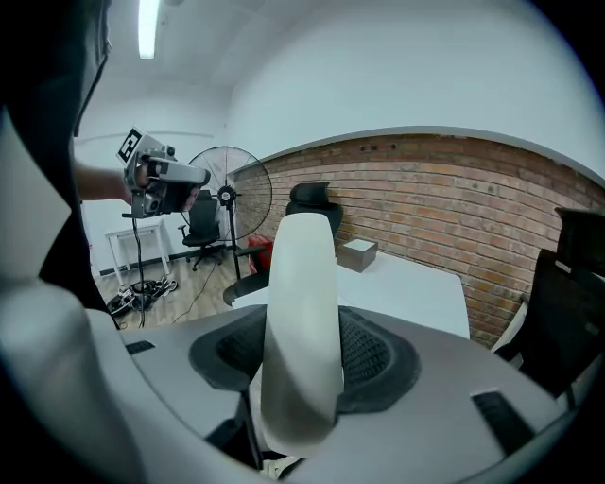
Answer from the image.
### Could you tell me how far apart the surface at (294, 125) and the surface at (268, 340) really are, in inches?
About 53 inches.

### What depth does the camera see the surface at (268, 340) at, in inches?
About 3 inches.

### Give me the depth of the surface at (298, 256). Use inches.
About 4 inches.

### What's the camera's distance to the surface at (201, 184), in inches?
About 8 inches.

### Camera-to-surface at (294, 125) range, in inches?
About 39 inches.

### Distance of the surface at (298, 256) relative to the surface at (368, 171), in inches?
About 37 inches.

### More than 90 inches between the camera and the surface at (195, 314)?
No.

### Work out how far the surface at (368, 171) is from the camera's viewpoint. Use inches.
About 32 inches.

